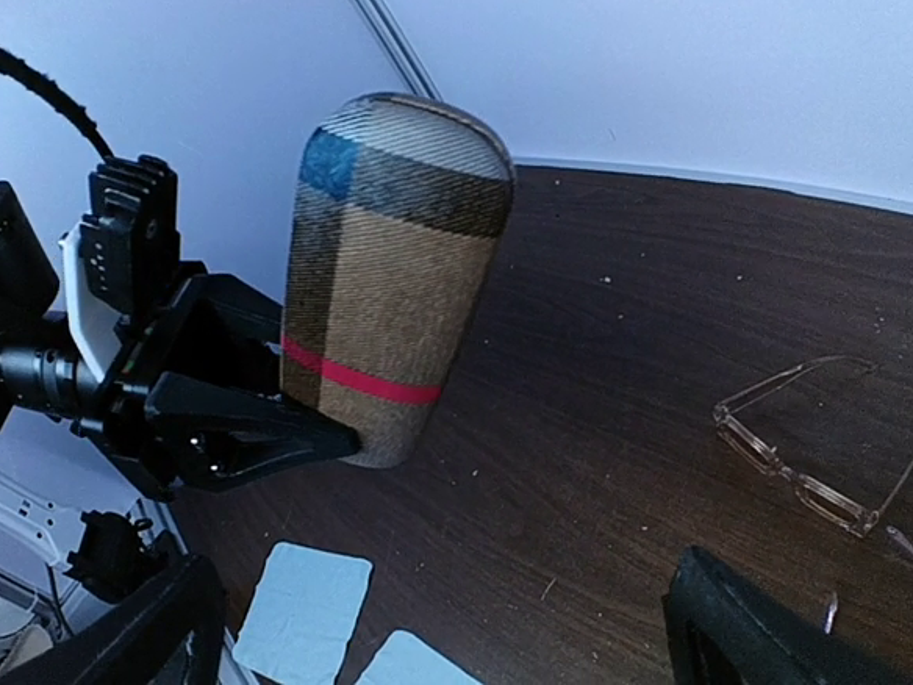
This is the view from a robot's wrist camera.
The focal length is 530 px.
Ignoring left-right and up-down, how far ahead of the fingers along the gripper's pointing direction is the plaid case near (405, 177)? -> 7.4 cm
